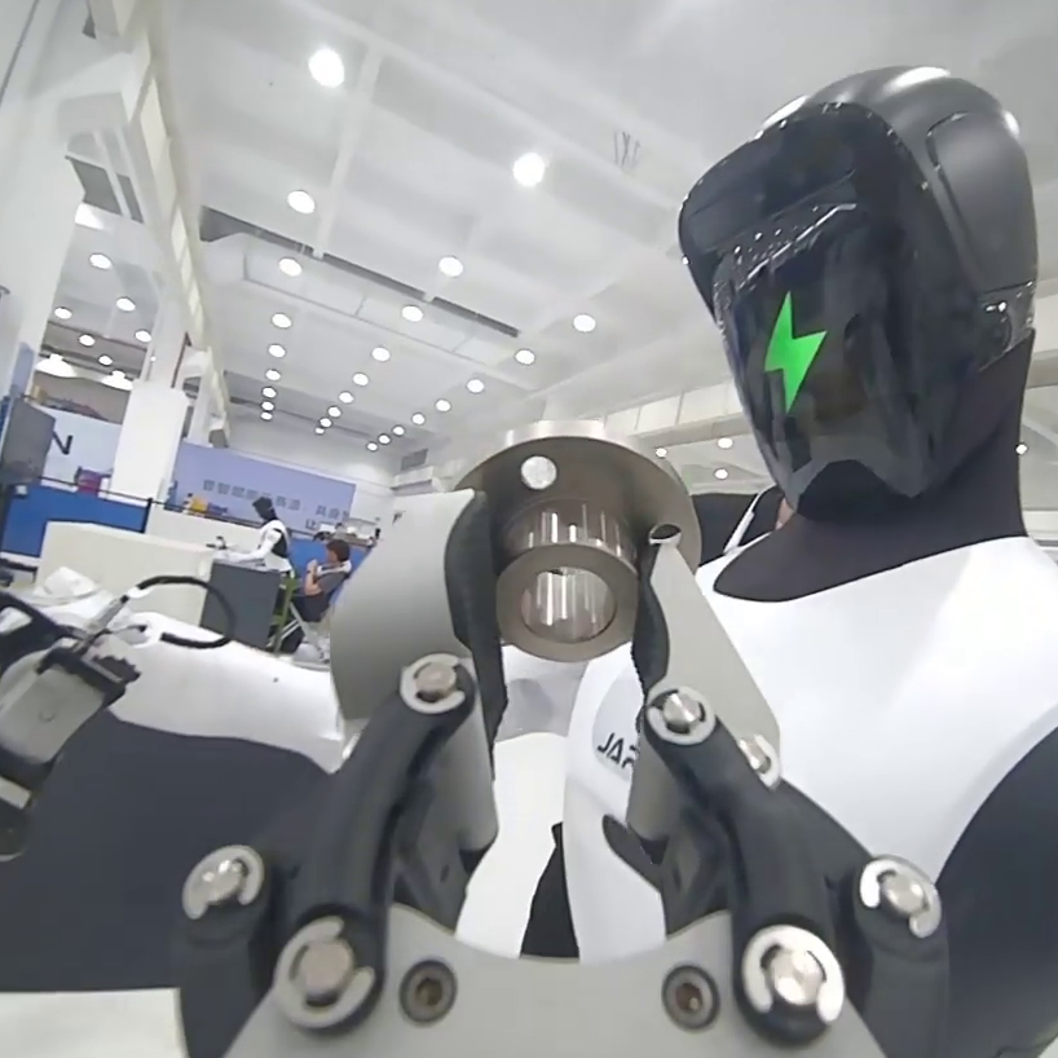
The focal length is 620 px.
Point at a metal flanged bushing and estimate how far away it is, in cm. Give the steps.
Location: (574, 503)
Edges: (555, 423), (618, 646)
Apparent size = sqrt((618 - 555)**2 + (646 - 423)**2) = 232 px
Actual size ~ 5.0 cm
Distance = focal length * actual size / apparent size = 620 * 5.0 / 232 = 13.4 cm
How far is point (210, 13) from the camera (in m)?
4.215
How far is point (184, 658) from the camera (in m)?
0.524
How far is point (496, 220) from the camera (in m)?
5.845
